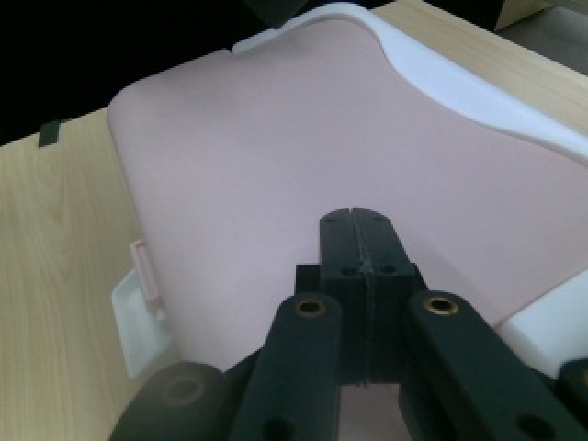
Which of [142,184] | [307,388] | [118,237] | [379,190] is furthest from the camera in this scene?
[118,237]

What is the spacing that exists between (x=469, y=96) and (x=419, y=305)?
107 mm

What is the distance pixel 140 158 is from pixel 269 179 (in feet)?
0.197

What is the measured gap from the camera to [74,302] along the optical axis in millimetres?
310

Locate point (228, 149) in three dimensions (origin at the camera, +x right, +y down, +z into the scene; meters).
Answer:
(-0.026, -0.028, 0.160)

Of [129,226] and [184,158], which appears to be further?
[129,226]

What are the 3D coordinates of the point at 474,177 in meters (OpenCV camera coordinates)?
(0.052, -0.012, 0.112)

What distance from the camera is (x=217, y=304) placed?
0.100 meters

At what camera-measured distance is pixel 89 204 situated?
37.9 centimetres

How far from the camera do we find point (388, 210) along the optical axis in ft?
0.369

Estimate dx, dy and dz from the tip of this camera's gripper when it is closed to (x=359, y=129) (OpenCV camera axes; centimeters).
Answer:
(1.0, -4.1, 3.8)

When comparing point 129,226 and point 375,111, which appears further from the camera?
point 129,226

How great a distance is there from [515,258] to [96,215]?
1.183 ft

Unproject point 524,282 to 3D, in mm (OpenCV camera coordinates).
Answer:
(51, 14, 85)

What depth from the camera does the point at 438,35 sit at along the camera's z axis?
49.1 cm

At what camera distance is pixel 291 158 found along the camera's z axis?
0.147m

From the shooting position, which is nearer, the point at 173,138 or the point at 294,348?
the point at 294,348

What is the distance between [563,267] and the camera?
8.5 centimetres

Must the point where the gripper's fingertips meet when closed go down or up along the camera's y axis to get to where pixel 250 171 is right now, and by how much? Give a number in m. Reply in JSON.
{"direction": "up", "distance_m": 0.024}

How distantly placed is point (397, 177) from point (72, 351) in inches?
10.48

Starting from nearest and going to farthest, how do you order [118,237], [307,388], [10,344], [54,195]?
[307,388] < [10,344] < [118,237] < [54,195]

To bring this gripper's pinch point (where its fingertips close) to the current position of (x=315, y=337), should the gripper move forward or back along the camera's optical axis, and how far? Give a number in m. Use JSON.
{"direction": "back", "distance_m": 0.049}

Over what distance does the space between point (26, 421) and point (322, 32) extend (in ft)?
0.953

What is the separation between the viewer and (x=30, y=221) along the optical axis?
1.237ft

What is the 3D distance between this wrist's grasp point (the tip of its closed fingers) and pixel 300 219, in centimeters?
1.6

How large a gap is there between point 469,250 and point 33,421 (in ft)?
0.937

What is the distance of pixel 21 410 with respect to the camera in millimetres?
262
